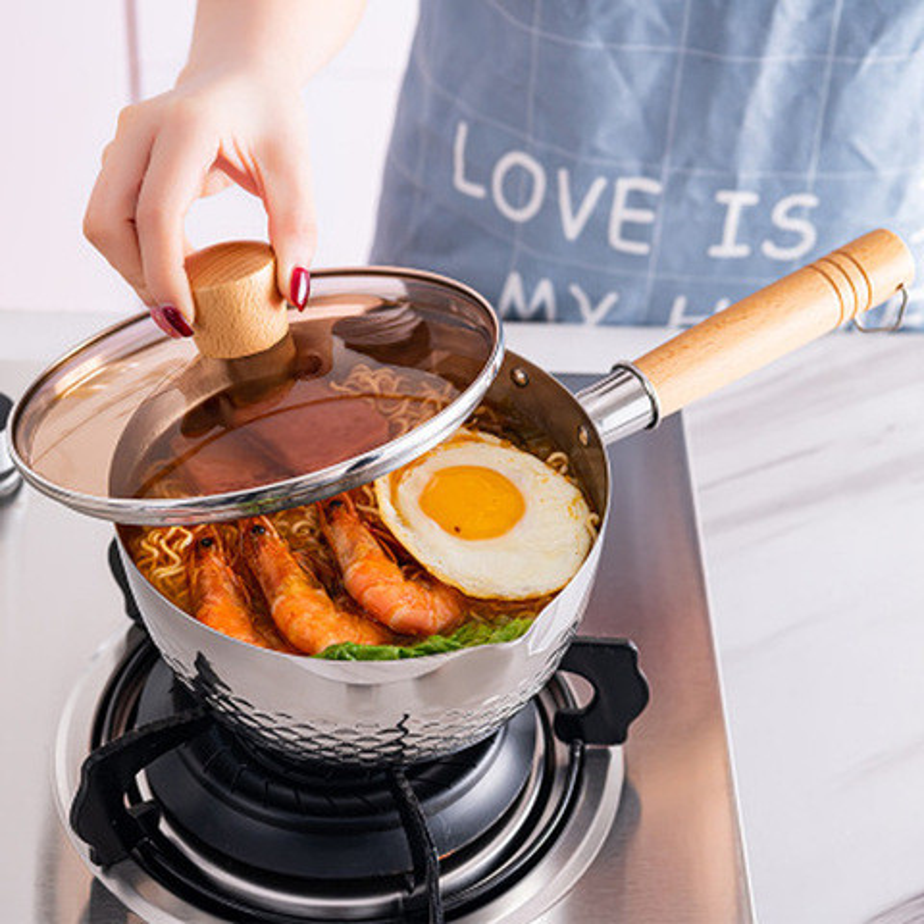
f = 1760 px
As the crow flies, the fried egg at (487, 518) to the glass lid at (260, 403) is 111 millimeters.
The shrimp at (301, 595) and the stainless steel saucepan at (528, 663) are 95 millimeters apart.
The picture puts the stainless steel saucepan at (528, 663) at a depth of 590 millimeters.
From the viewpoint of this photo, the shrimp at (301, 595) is 636 millimeters away.
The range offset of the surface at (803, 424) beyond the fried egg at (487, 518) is 179 millimeters.
